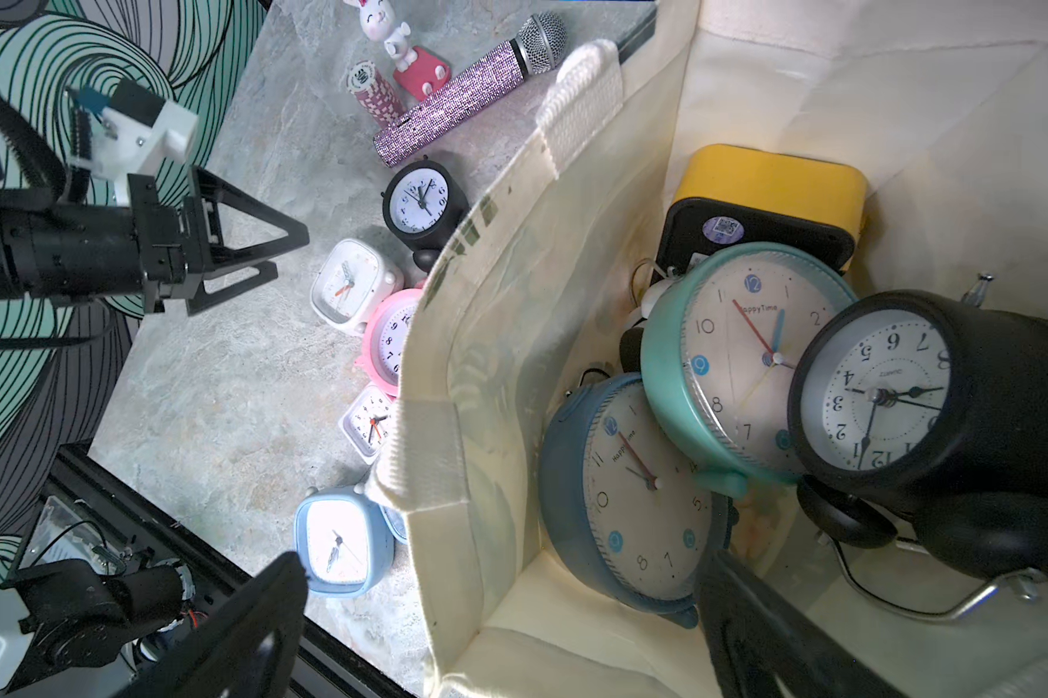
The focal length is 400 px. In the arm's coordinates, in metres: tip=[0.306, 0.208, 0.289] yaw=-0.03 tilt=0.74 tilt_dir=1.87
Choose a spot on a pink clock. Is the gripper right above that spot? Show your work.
Pink clock: pixel (384, 339)
Going straight down, the gripper lands at: (562, 505)
Offset right in the image ≈ -0.200 m
Offset up in the image ≈ 0.133 m
Image right, in the arm's axes = (cos(yaw), sin(yaw)) = (cos(-0.03), sin(-0.03)) = (1.000, -0.030)
Image up, in the arm's axes = (-sin(yaw), cos(yaw)) = (0.030, 1.000)
Move = offset right · image right + offset up · image up = -0.200 · (1.000, -0.030) + 0.133 · (0.030, 1.000) = (-0.196, 0.139) m
New position = tip + move = (0.306, 0.208) + (-0.196, 0.139) = (0.110, 0.347) m
Length of the move = √((-0.196)² + 0.139²) = 0.240 m
Lined up (within 0.02 m)? 0.240 ≥ 0.02, so no
